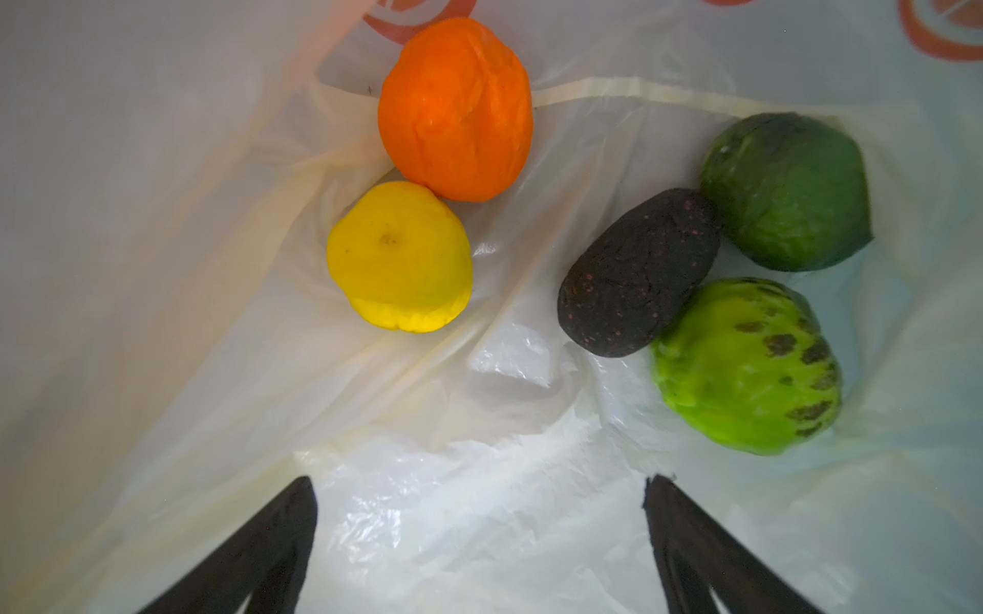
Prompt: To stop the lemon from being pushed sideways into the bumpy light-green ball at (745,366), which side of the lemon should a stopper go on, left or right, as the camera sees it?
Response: right

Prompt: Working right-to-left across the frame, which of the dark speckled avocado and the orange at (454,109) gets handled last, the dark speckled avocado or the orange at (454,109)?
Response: the orange

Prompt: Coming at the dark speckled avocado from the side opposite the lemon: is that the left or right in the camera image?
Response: right

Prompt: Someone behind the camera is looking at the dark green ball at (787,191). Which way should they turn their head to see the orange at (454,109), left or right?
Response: left

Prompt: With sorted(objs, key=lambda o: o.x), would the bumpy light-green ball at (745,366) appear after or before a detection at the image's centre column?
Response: after

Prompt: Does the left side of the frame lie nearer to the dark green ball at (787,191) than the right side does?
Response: no

